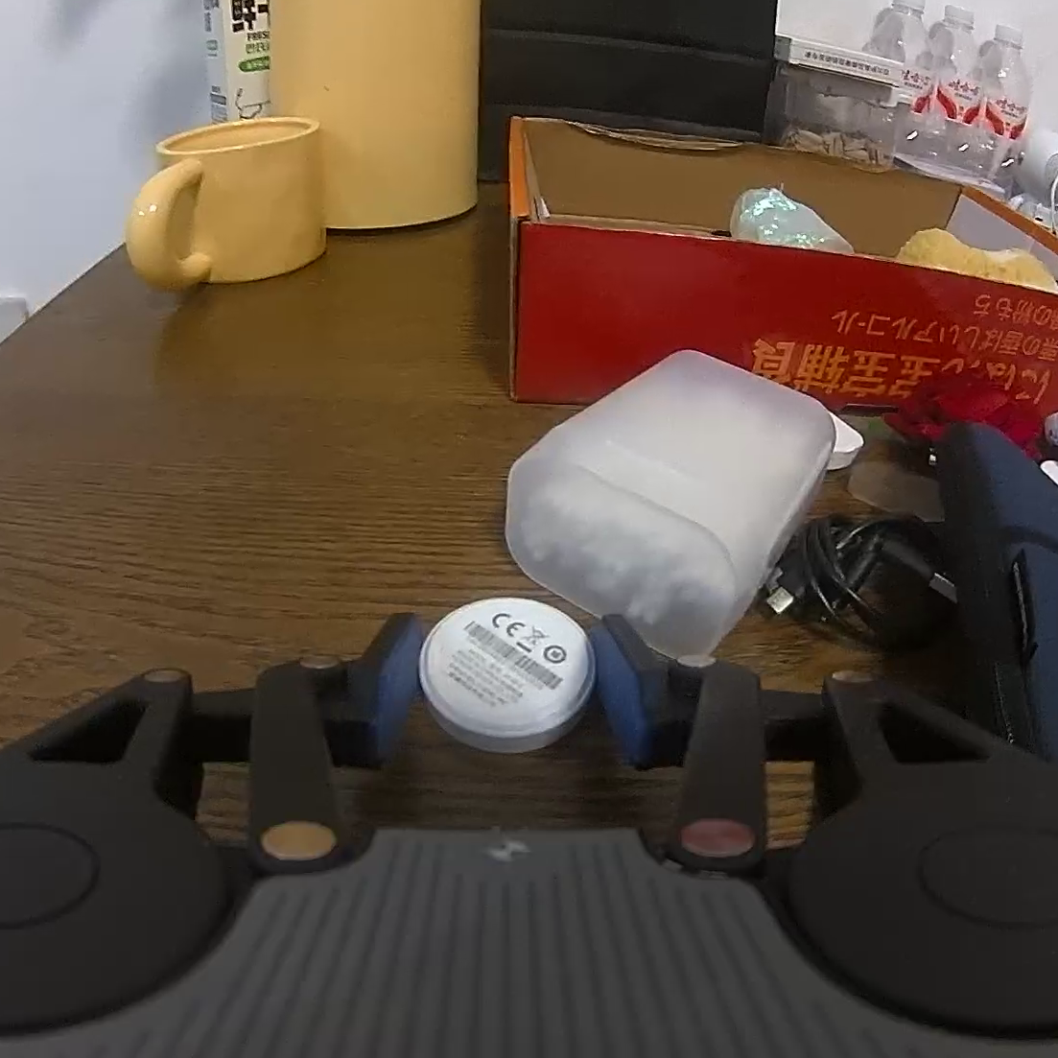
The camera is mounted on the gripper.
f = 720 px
Would the centre of the photo get closer to the yellow plush toy if the yellow plush toy were nudged slightly leftward?
[A] yes
[B] no
[A]
Suppose the robot wants the yellow plush toy dead centre in its view. Should it rotate the camera right or left?
[A] right
[B] left
[A]
